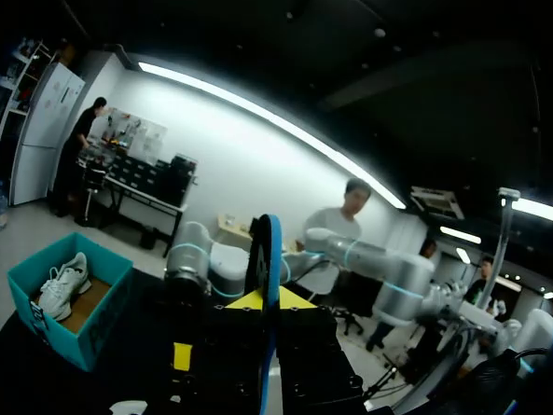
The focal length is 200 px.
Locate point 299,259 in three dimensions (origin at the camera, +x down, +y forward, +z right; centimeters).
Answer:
(17.5, 64.5, 7.9)

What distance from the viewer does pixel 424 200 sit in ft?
10.562

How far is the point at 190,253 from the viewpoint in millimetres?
386

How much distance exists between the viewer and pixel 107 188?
7.782 feet

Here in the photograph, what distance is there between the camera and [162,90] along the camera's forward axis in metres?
2.440

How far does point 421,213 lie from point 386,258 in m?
4.841

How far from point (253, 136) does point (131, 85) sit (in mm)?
2489

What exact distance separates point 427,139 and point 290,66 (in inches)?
96.39

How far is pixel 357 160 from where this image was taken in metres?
3.383

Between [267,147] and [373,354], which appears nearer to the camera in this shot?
[373,354]

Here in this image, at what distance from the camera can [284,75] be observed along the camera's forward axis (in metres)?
2.624

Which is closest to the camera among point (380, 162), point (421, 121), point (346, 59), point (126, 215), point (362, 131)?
point (346, 59)

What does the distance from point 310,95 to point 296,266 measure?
10.001ft

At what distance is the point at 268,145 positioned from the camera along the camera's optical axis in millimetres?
3156

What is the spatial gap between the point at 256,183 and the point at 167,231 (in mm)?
1680

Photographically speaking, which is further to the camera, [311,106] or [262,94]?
[311,106]

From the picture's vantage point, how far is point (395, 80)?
139.3cm

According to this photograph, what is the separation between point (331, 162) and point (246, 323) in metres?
3.803

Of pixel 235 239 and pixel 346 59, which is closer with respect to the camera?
pixel 346 59

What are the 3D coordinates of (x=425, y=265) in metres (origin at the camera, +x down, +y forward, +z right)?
(0.131, 0.347, 0.348)

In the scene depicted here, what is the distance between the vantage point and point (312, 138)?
9.652 ft

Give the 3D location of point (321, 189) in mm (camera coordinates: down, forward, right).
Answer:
(-331, 3591, 831)

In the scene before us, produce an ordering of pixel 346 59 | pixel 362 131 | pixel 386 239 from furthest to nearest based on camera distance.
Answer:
pixel 386 239 → pixel 362 131 → pixel 346 59
